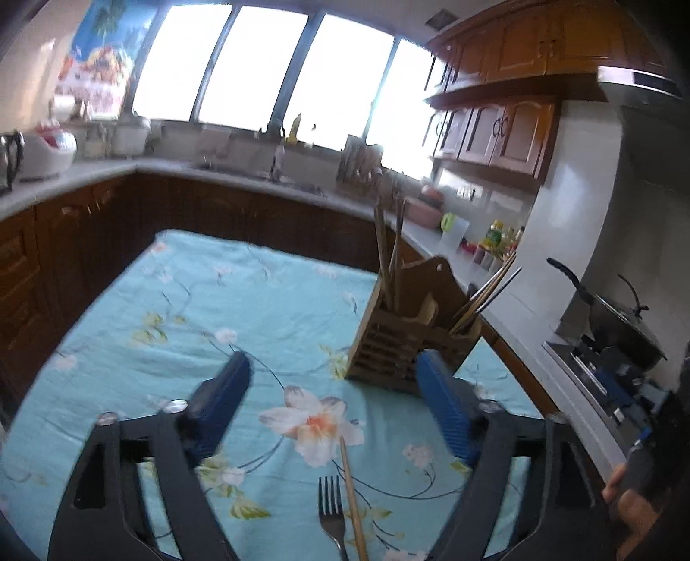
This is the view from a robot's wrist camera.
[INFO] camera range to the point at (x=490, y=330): 0.6 metres
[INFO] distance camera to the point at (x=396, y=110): 1.8 metres
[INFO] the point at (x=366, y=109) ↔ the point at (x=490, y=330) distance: 1.9 metres
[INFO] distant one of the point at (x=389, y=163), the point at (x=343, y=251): The point at (x=389, y=163)
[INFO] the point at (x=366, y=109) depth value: 1.7 metres
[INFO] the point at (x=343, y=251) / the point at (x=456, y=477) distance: 1.2 metres
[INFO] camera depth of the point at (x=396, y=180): 1.7 metres
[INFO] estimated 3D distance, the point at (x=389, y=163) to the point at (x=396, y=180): 0.3 metres
